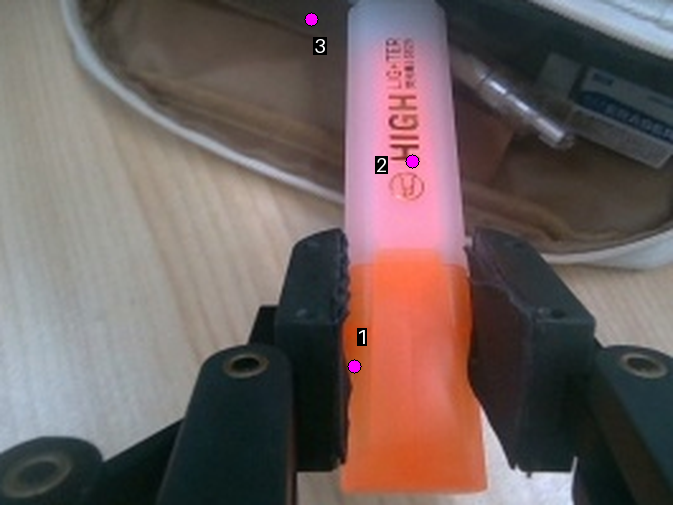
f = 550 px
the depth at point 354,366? Looks like 81 mm.
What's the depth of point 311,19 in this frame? It's 178 mm away.
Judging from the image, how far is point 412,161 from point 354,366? It's about 39 mm.
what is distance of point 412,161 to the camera Depth: 98 mm.
